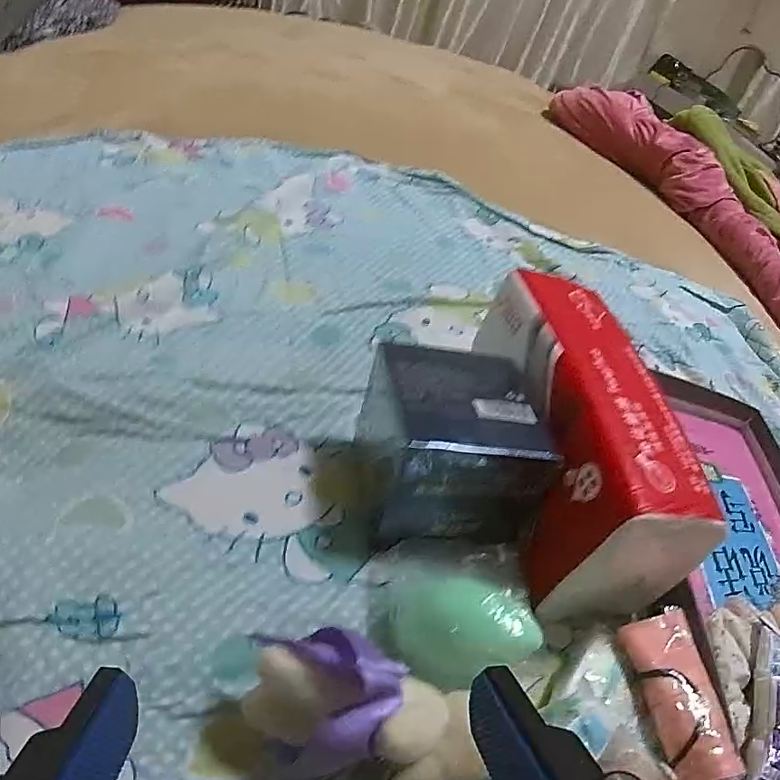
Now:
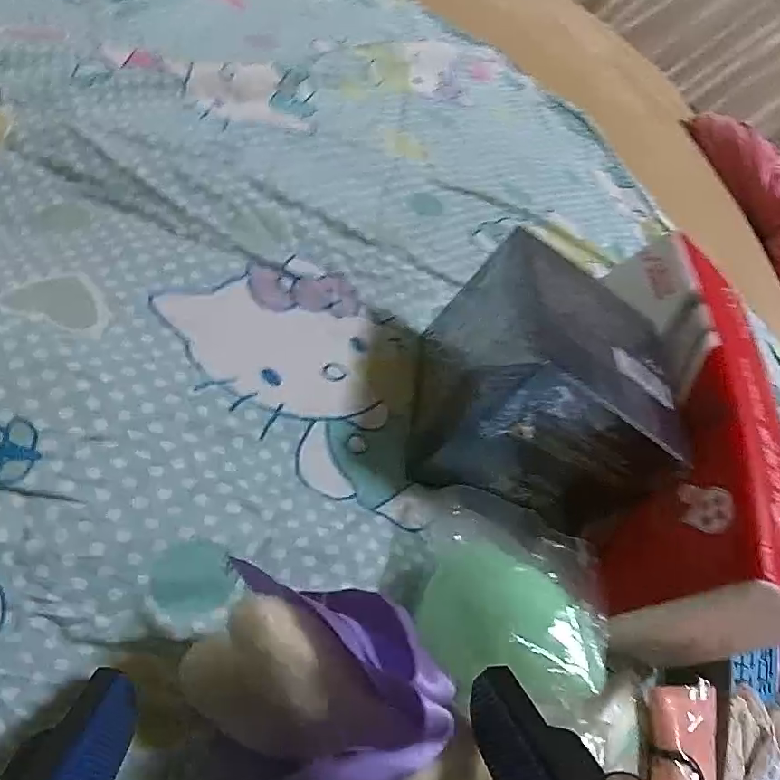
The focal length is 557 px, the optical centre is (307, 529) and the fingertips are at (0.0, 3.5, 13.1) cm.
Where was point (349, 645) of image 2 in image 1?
[321, 655]
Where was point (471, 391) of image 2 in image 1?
[390, 472]
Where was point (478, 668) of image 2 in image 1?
[467, 669]
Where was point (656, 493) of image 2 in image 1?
[552, 487]
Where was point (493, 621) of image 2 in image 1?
[444, 625]
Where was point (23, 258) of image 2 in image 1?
[60, 490]
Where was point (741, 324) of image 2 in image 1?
[592, 316]
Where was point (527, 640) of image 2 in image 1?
[466, 628]
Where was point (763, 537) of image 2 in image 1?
[632, 484]
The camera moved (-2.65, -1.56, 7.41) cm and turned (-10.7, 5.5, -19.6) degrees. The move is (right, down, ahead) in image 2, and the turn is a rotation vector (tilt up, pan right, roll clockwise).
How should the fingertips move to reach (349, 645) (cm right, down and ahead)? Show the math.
Match in image 1: (321, 655)
Lens distortion: small
Without the rotation = (321, 655) rotated by (10.7, -5.5, 19.6) degrees = (244, 540)
Parallax in x = 244 − 349 = -105 px
Pixels from centre = 244 − 307 = -63 px
Depth = (focal length × move right − pixels from centre × move ahead) ÷ parallax = (557 × (-2.65) − (-63) × 7.41) ÷ (-105) = (-1476.05 − (-466.83)) ÷ (-105) = -1009.22 ÷ (-105) = 9.6 cm
Right of the camera = (x − centre x) × depth ÷ focal length = (349 − 307) × 9.6 ÷ 557 = 0.7 cm
Down from the camera = (y − centre y) × depth ÷ focal length = (645 − 529) × 9.6 ÷ 557 = 2.0 cm
From the fingertips = (right, down, depth) − fingertips = (0.7, 2.0, 9.6) − (0.0, 3.5, 13.1) = (0.7, -1.5, -3.5) cm
Between the fingers? no
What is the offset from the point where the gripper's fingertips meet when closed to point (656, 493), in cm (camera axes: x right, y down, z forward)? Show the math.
Match in image 1: (552, 487)
Lens distortion: too large to triangulate
Depth ≈ 16.7 cm
Right of the camera ≈ 12.2 cm
Down from the camera ≈ -1.2 cm
From the fingertips = (right, down, depth) − fingertips = (12.2, -1.2, 16.7) − (0.0, 3.5, 13.1) = (12.2, -4.7, 3.6) cm
Between the fingers? no
